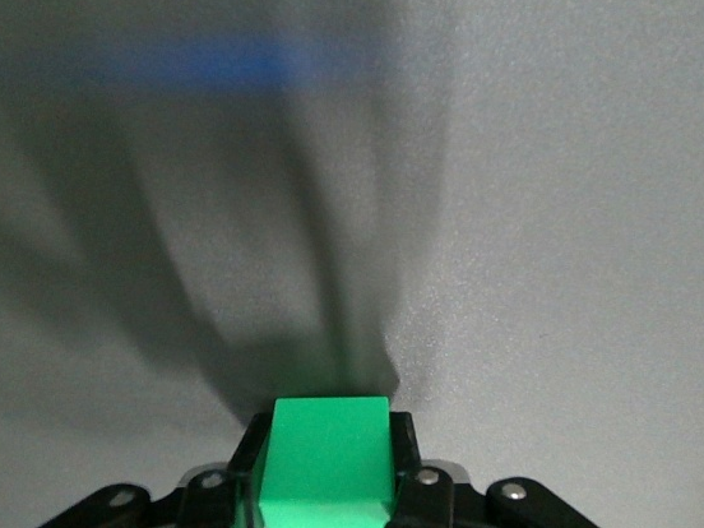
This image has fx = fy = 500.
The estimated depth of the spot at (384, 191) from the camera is 11.9 cm.
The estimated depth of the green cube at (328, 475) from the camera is 13.2 cm.
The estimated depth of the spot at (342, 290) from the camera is 13.3 cm.
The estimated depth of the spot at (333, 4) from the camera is 9.6 cm.
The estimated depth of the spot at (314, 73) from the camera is 10.3 cm.
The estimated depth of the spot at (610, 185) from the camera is 12.5 cm.
